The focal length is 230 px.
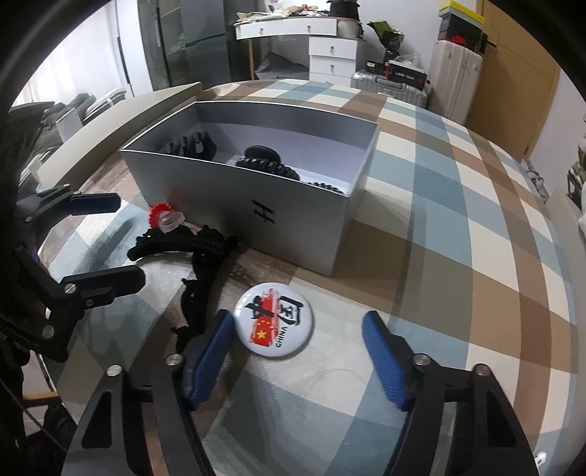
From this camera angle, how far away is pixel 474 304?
12.7 cm

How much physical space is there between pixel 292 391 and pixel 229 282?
7.6 centimetres

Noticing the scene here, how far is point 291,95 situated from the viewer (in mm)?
352

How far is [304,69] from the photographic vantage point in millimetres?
1460

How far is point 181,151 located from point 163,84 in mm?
2869

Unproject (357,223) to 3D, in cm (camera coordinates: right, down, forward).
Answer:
(4.4, -2.3, 16.6)

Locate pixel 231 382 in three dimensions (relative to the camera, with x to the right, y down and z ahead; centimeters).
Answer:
(-3.6, 6.8, 10.3)

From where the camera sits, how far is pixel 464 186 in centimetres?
20.7

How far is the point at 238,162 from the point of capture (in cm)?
14.9

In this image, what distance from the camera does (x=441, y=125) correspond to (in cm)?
32.4

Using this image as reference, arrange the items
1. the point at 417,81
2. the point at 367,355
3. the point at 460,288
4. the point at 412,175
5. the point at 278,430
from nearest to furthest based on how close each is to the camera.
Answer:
the point at 278,430 → the point at 367,355 → the point at 460,288 → the point at 412,175 → the point at 417,81

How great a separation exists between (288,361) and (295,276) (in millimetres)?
52

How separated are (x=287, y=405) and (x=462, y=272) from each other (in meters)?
0.154

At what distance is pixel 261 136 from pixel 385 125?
21.0 cm

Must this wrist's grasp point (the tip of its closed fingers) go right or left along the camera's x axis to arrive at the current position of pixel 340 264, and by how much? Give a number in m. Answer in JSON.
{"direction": "right", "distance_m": 0.025}

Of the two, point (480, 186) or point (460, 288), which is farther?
point (480, 186)

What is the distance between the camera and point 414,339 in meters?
0.117

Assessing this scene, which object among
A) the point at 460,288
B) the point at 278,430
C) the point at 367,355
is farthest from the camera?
the point at 460,288

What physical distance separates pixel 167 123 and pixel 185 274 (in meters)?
0.144

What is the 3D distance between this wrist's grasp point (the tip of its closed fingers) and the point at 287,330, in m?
0.018

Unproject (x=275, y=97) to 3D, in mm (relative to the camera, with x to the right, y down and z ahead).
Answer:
(-44, -293, 347)

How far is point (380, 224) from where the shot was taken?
0.167m

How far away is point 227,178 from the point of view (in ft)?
0.349

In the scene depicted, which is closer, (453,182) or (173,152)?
(173,152)

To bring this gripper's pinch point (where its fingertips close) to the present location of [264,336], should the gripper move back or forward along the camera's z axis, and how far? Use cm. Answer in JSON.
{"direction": "back", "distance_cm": 1.9}

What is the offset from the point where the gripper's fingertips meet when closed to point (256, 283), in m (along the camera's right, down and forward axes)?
(-0.027, -0.018, 0.008)

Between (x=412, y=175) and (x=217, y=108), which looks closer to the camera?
(x=217, y=108)
